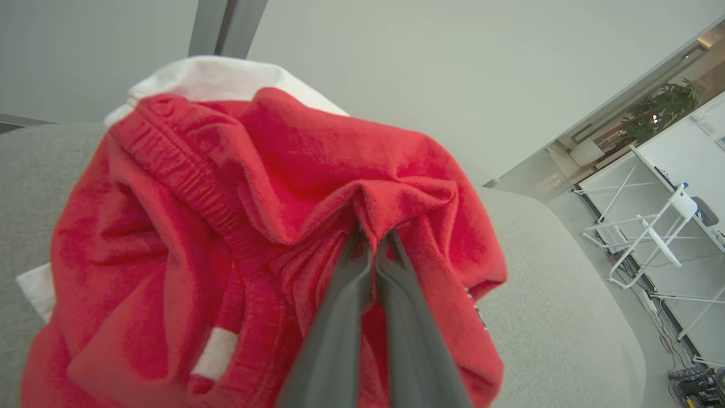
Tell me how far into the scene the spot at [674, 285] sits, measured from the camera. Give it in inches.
About 92 in.
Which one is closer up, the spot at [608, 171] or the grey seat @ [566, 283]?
The grey seat @ [566, 283].
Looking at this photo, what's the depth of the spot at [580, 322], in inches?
About 15 in.
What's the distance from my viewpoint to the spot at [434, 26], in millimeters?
About 486 mm.
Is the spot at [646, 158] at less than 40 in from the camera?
No.
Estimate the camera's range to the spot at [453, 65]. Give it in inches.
About 22 in.
